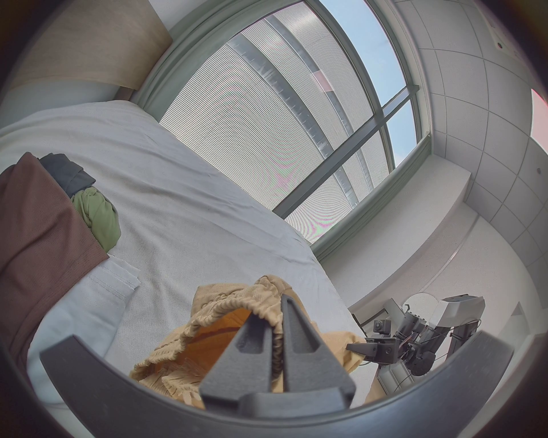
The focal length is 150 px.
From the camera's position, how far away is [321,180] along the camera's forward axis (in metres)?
1.431

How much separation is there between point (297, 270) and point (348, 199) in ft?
4.533

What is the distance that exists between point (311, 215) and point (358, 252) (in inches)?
35.52

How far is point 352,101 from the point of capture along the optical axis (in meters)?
1.133

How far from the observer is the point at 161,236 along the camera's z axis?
296 millimetres

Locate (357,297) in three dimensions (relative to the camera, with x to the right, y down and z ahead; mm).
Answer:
(1074, 1006, 1607)

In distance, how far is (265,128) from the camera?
1087mm

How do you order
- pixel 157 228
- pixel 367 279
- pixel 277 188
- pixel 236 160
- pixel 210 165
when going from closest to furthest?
pixel 157 228
pixel 210 165
pixel 236 160
pixel 277 188
pixel 367 279

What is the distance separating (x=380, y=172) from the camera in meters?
1.713

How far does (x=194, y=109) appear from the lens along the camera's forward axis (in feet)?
2.681

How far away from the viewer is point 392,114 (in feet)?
3.840

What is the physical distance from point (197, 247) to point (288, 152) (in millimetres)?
1191

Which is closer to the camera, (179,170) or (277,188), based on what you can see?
(179,170)

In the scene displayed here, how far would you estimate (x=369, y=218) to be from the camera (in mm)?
1879

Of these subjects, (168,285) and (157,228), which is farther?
(157,228)

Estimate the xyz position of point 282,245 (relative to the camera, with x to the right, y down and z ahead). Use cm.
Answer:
(4.9, 16.3, 90.0)

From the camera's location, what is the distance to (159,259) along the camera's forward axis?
0.254 metres

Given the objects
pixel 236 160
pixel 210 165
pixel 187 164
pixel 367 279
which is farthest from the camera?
pixel 367 279

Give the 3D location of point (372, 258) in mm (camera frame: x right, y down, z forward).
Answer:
(1301, 517, 1712)

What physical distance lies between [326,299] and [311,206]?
1.051 meters

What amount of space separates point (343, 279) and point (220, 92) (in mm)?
2386

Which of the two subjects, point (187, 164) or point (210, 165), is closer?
point (187, 164)

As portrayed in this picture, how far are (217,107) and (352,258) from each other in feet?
7.373
